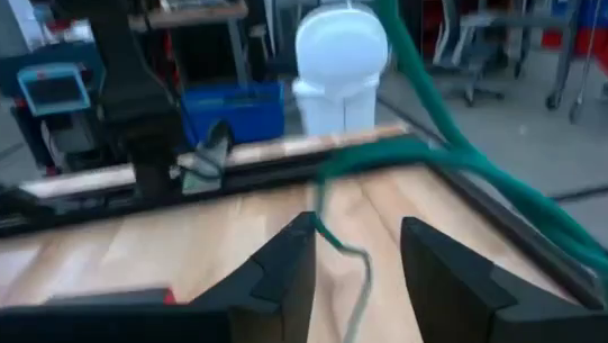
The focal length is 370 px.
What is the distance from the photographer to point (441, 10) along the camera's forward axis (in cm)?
394.0

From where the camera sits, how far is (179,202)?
1.592 feet

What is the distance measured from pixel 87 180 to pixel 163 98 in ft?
0.906

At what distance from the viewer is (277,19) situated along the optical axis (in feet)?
11.440

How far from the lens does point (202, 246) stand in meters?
0.402

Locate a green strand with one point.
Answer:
(459, 160)

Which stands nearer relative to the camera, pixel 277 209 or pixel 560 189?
pixel 277 209

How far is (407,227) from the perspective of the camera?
0.320ft

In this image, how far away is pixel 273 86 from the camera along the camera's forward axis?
2083 mm

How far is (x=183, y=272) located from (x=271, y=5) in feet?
11.742

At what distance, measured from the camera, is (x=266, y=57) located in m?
3.195

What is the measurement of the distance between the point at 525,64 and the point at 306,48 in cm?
315.9

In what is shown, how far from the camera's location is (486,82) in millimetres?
3492

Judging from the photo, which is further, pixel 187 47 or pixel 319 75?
pixel 187 47

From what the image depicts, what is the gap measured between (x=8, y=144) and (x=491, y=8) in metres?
4.625

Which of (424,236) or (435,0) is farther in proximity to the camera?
(435,0)

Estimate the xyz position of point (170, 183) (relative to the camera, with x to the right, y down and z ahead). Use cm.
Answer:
(-17.3, 1.6, 48.5)

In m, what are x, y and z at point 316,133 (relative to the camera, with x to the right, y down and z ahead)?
(0.068, -0.198, 1.878)
